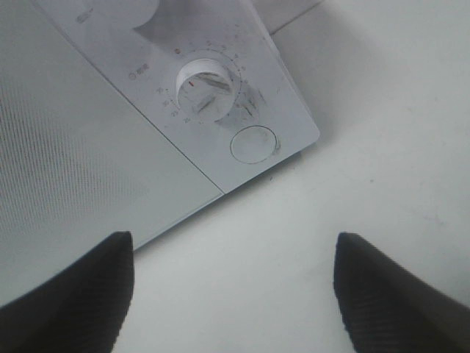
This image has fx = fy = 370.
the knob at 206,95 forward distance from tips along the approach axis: 12.6 cm
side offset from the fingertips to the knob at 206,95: left by 1.5 cm
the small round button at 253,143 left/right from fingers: right by 1.8 cm
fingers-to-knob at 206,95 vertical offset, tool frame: up by 3.0 cm
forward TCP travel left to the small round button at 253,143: 16.3 cm
